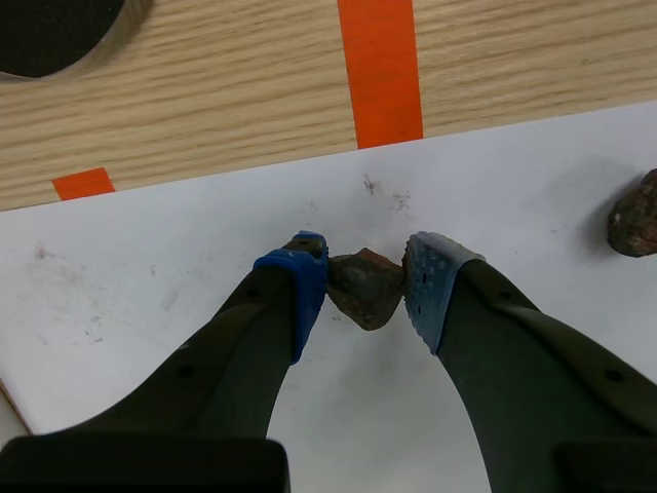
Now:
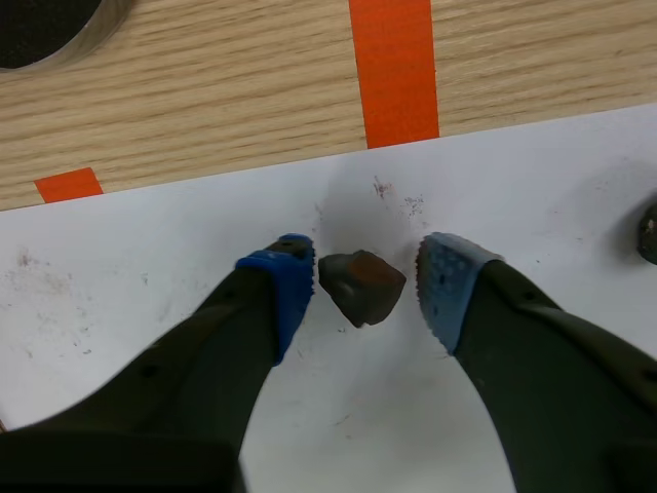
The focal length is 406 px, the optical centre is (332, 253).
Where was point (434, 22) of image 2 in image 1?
[417, 34]
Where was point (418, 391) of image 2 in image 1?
[408, 375]
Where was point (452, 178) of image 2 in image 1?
[435, 175]
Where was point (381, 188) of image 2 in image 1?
[371, 185]
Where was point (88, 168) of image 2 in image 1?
[101, 168]
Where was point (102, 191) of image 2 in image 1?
[114, 189]
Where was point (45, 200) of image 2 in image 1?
[61, 198]
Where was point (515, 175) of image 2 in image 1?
[494, 172]
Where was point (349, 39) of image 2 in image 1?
[340, 50]
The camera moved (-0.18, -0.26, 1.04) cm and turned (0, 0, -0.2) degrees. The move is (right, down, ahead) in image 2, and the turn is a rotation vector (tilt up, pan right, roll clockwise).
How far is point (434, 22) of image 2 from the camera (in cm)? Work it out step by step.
Same point in image 1: (417, 34)
Lens distortion: small
With the camera's turn undone = (417, 34) rotated by (0, 0, 0.2) degrees = (418, 34)
Disparity in x = 418 - 434 = -16 px
Pixels from centre = 418 - 332 = 86 px
Depth = (focal length * move right - pixels from centre * move ahead) / disparity = (406 * (-0.18) - 86 * 1.04) / (-16) = (-73.08 - 89.44) / (-16) = -162.52 / (-16) = 10.2 cm
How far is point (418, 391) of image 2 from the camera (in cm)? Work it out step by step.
Same point in image 1: (408, 375)
Lens distortion: small
With the camera's turn undone = (408, 375) rotated by (0, 0, 0.2) degrees = (408, 375)
Disparity in y = 375 - 391 = -16 px
Pixels from centre = 375 - 253 = 122 px
Depth = (focal length * move down - pixels from centre * move ahead) / disparity = (406 * (-0.26) - 122 * 1.04) / (-16) = (-105.56 - 126.88) / (-16) = -232.44 / (-16) = 14.5 cm
